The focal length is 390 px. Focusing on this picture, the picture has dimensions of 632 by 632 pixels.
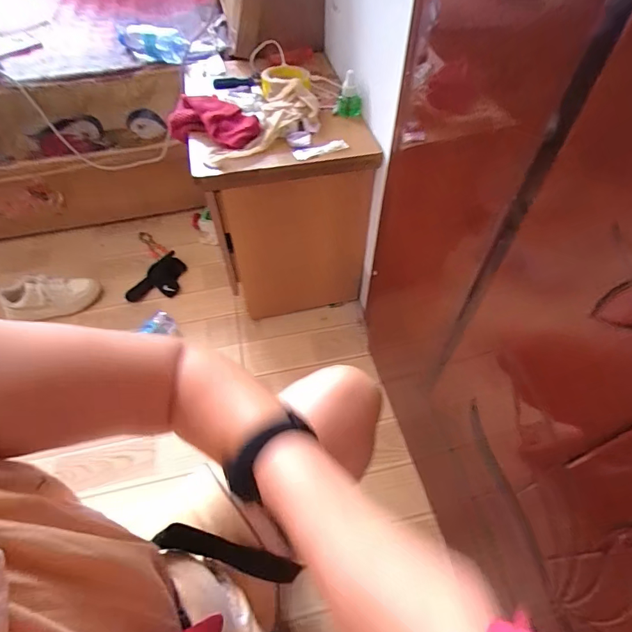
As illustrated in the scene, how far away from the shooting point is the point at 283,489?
228mm

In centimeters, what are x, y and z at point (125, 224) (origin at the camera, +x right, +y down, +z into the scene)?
(-64.8, -31.1, 133.4)

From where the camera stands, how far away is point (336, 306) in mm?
1088

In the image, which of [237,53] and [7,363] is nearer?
[7,363]

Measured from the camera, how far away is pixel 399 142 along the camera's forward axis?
704 mm

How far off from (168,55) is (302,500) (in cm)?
115.7

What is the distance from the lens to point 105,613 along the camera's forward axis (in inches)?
8.54

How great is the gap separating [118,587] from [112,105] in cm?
116.2

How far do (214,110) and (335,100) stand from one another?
0.24m

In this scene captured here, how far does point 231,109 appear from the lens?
2.462ft

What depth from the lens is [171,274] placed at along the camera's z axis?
3.905 feet

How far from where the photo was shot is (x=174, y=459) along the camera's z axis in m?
0.85

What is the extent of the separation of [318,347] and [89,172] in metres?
0.85

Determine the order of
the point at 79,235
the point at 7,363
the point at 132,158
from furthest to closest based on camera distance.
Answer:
the point at 79,235 → the point at 132,158 → the point at 7,363

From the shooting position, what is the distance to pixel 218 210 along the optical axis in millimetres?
782

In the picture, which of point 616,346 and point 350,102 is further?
point 350,102

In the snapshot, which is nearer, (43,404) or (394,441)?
(43,404)

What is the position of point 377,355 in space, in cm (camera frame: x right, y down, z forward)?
(15.7, 10.1, 101.0)

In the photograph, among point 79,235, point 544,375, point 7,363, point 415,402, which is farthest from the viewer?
point 79,235

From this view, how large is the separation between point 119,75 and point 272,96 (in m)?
0.47

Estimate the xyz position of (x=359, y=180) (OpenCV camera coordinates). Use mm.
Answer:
(85, -267, 773)

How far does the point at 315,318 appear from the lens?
42.12 inches

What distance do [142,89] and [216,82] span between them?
260mm
